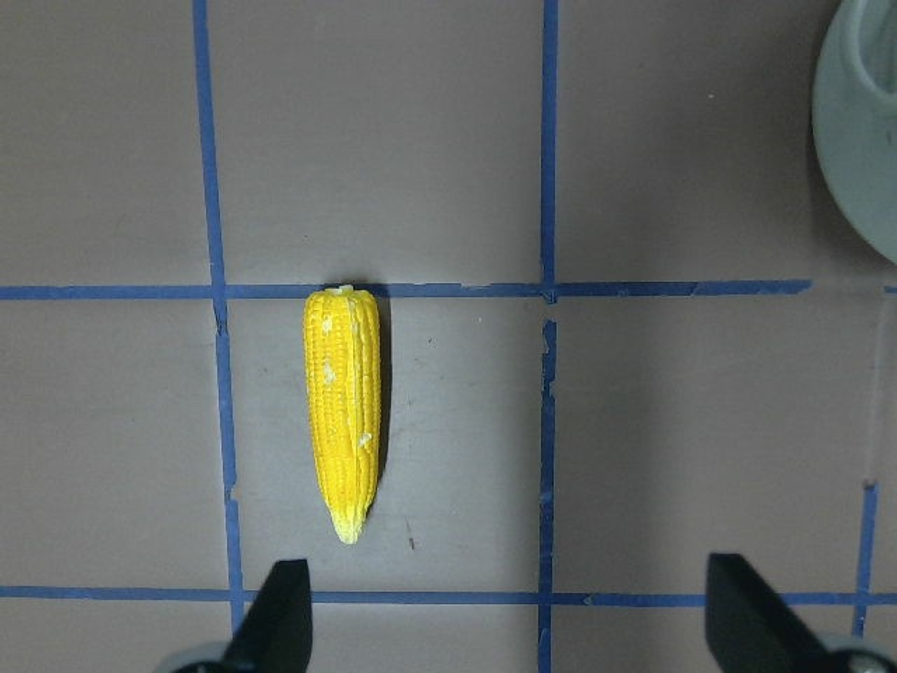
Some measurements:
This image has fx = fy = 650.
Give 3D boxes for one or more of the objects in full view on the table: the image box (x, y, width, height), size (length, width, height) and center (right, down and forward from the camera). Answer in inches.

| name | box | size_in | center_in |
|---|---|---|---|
| yellow toy corn | [304, 286, 77, 258] | [7.2, 1.9, 1.9] | [-2.8, 2.2, 18.1] |

